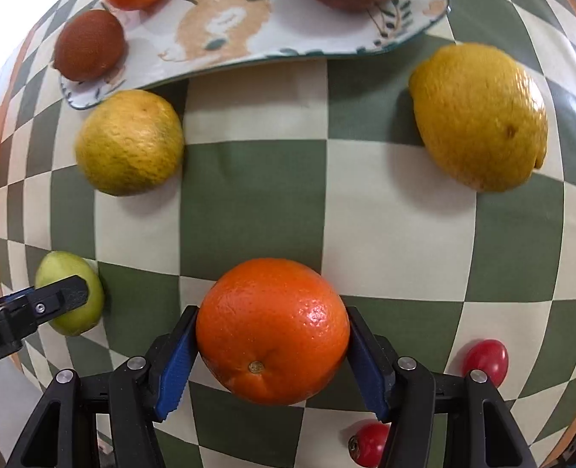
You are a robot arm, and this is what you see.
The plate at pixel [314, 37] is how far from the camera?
Estimated at 4.1 inches.
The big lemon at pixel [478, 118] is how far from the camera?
Estimated at 2.4 inches.
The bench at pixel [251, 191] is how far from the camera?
Estimated at 5.0 inches.
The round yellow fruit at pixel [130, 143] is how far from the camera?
Estimated at 3.5 inches.
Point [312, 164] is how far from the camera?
Estimated at 4.8 inches.
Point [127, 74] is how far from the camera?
Estimated at 5.0 inches.
